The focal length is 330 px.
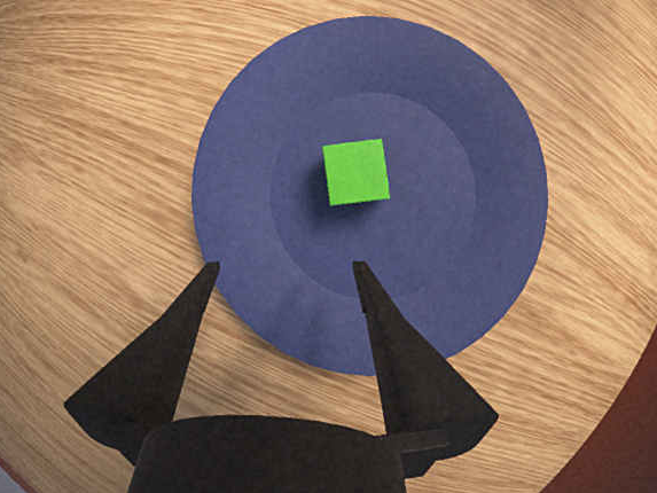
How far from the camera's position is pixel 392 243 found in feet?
0.719

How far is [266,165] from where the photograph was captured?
215 millimetres

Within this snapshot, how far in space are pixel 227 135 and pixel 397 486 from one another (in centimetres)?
21.1

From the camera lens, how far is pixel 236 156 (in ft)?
0.685

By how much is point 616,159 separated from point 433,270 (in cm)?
19.6

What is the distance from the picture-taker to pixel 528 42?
0.190 metres

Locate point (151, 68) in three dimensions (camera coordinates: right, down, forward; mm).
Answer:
(-141, -147, 213)

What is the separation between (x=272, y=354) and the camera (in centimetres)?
24.3

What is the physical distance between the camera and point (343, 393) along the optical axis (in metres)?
0.244

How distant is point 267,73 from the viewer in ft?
0.639

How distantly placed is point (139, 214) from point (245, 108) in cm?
12.4

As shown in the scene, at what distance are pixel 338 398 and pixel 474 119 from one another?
0.754 feet

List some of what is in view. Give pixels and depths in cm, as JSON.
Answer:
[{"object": "plate", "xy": [414, 240], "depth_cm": 21.8}, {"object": "cube", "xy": [356, 172], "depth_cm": 18.0}]

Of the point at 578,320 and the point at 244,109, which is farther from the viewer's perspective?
the point at 578,320

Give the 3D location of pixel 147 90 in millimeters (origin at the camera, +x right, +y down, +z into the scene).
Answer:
(-144, -128, 216)

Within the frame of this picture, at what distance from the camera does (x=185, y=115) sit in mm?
218
